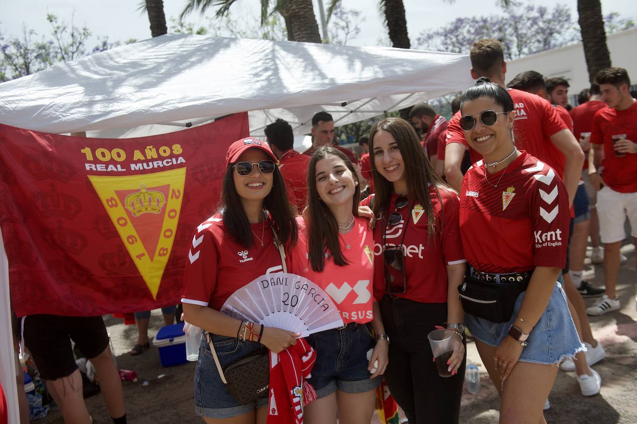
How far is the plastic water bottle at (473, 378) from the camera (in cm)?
360.9
